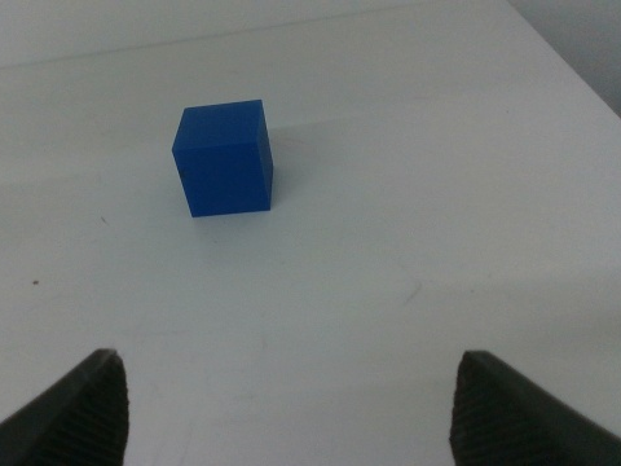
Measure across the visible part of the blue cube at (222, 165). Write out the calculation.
Actual size ≈ 6.8 cm
Edge pixels: (216, 106), (228, 212)
Size in the image = sqrt((228 - 216)^2 + (212 - 106)^2) = 107 px
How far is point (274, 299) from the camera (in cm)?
30.1
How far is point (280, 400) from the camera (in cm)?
25.3
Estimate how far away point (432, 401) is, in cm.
24.0
